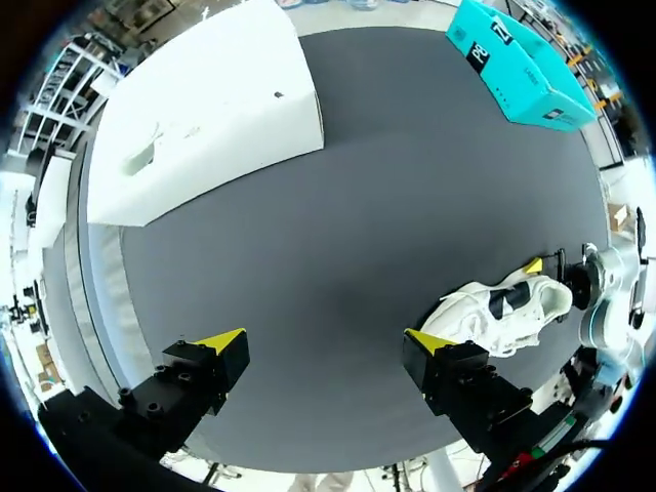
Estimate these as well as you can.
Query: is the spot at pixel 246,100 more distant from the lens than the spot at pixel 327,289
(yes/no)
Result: no
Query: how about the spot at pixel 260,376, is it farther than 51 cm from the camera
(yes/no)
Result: no
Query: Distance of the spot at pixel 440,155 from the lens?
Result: Its depth is about 28.0 cm.
